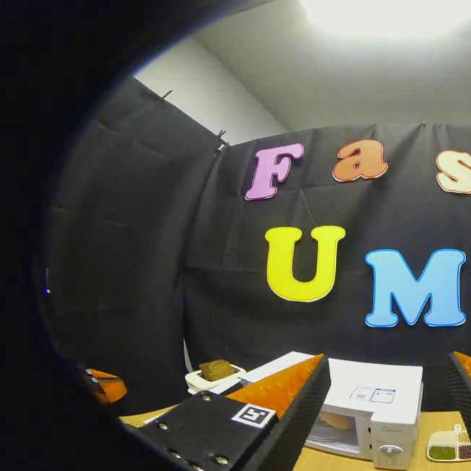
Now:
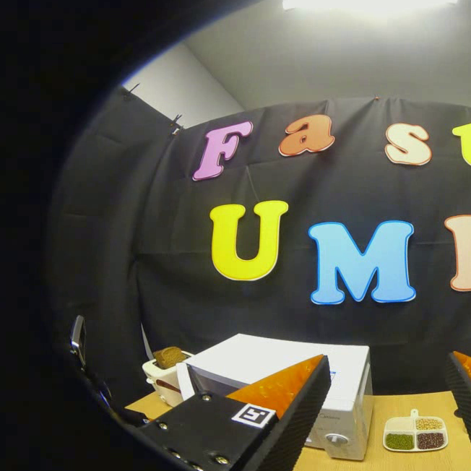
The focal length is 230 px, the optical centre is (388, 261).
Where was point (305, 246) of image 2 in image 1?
[361, 271]
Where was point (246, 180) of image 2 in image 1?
[301, 203]
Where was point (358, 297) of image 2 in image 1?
[411, 320]
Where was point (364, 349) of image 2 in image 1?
[418, 369]
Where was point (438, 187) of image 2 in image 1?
out of view
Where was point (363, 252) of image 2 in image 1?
[417, 278]
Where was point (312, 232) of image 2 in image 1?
[369, 258]
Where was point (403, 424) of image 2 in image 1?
[446, 437]
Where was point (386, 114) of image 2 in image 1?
[434, 140]
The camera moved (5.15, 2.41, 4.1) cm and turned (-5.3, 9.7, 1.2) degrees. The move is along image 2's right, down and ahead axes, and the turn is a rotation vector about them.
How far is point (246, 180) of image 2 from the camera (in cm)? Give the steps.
In image 1: (301, 203)
Lens distortion: too large to triangulate
Depth by eye ≈ 69.0 cm
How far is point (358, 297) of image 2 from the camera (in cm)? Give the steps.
In image 1: (411, 320)
Lens distortion: too large to triangulate
Depth by eye ≈ 70.0 cm
